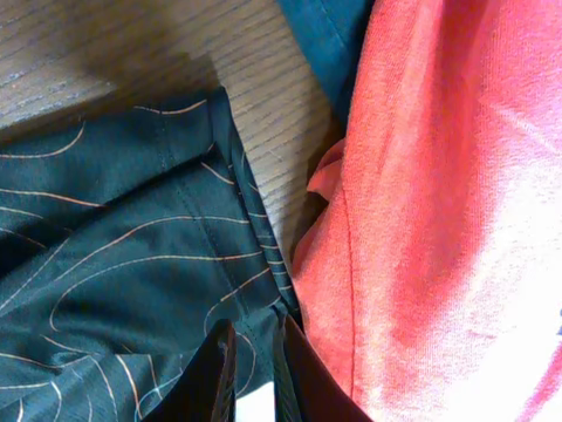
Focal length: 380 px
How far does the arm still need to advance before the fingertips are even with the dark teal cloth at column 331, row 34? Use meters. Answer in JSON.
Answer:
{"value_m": 0.07}
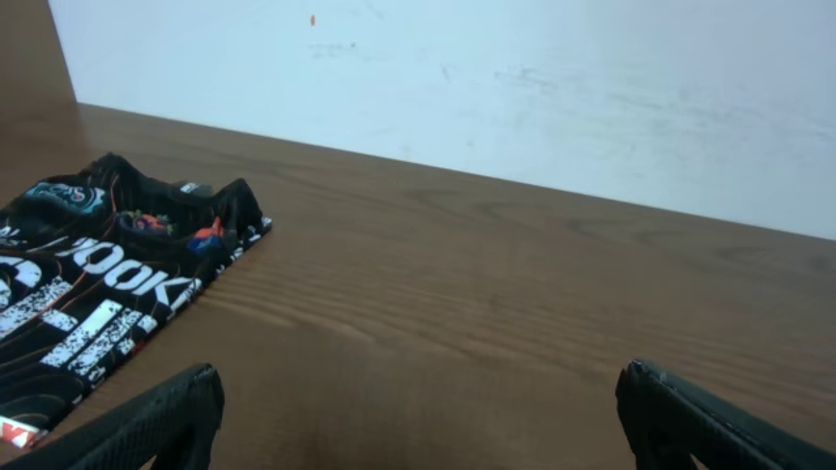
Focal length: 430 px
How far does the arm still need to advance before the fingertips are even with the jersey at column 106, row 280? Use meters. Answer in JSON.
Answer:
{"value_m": 0.18}
